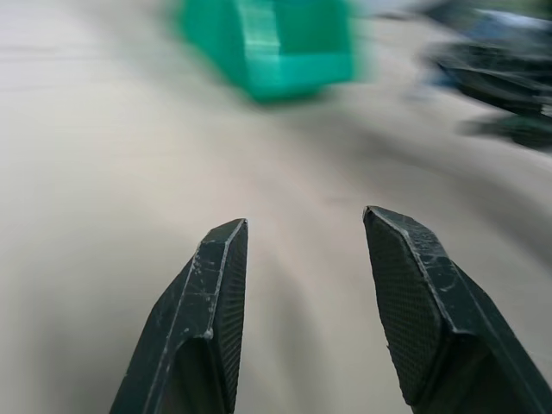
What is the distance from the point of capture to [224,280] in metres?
0.068

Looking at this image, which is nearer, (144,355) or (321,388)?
(144,355)

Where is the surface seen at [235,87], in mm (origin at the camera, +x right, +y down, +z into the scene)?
(-32, -96, 269)

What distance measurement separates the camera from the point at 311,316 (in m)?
0.128

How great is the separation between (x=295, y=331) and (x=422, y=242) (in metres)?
0.069

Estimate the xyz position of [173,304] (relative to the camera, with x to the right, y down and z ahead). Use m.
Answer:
(-0.019, 0.018, 0.063)

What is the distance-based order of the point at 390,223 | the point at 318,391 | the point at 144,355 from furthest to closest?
the point at 318,391, the point at 390,223, the point at 144,355

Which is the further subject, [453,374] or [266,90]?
[266,90]

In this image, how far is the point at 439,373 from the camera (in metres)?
0.062

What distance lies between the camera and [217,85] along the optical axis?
265 millimetres

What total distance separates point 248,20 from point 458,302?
0.765 ft

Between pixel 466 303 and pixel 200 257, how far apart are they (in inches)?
2.03

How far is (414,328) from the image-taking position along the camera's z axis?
0.221ft

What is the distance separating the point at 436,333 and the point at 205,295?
42 millimetres

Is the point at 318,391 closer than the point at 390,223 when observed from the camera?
No

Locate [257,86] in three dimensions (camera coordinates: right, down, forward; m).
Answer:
(-0.014, -0.088, 0.246)

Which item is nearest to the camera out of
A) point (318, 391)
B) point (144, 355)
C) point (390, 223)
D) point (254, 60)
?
point (144, 355)

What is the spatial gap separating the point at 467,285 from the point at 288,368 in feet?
0.235

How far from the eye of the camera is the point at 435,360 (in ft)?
0.198

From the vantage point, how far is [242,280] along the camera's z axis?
0.084 meters

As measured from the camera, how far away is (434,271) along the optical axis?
0.215 ft

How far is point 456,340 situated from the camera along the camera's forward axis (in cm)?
5.7

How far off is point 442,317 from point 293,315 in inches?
2.97
